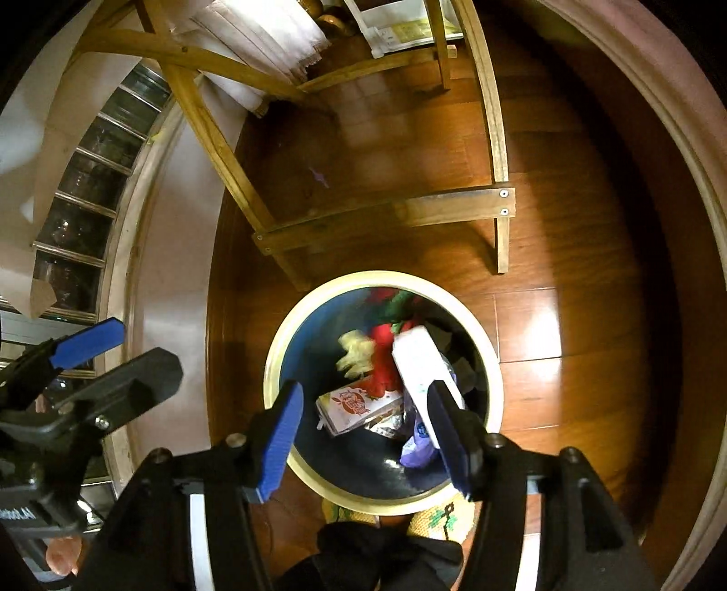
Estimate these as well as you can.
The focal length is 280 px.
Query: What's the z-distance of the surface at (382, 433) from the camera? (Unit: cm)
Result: 38 cm
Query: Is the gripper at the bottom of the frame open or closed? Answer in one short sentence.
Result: The gripper is open, with a wide gap between its fingers.
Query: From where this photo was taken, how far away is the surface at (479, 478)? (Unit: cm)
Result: 6 cm
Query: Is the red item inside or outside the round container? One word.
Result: Inside
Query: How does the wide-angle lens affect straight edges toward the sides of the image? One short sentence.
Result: They look strongly curved from fisheye distortion.
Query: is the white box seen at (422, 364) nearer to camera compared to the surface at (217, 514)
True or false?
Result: false
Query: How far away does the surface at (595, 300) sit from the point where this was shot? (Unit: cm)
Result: 37 cm
